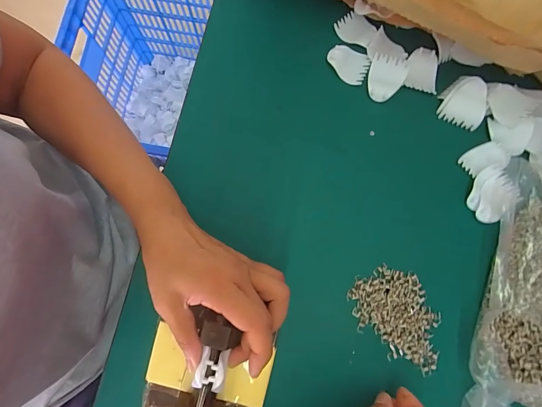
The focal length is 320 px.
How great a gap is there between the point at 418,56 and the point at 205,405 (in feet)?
1.31

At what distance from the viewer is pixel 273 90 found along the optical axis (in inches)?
14.97

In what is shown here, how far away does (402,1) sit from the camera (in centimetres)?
28.8

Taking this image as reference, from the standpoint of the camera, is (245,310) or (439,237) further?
(439,237)

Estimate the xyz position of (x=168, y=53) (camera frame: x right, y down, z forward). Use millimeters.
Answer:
(-337, -495, 1039)

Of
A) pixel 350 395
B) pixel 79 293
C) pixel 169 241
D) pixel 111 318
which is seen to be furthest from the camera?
pixel 111 318

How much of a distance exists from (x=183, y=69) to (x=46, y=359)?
0.96 meters

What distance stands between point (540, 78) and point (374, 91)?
17.0 centimetres

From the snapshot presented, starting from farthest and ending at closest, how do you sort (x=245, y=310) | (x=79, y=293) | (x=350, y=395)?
1. (x=79, y=293)
2. (x=350, y=395)
3. (x=245, y=310)

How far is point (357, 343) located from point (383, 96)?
25.6 centimetres

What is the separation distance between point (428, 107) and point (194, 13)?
758 millimetres

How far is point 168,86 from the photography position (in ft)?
3.41

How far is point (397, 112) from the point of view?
13.65 inches

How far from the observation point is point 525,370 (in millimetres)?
289

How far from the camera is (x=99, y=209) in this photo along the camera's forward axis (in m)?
0.36

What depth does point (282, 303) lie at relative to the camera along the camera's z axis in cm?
25.6

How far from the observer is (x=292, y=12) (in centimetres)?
35.3

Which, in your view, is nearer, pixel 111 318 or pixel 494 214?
pixel 494 214

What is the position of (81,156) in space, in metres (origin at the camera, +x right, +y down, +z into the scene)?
(-0.170, -0.042, 0.284)

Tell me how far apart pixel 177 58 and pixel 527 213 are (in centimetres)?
104.4

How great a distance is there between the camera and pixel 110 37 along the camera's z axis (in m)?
0.90

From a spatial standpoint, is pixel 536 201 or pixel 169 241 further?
pixel 536 201

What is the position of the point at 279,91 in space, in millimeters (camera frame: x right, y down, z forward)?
(10, -134, 378)
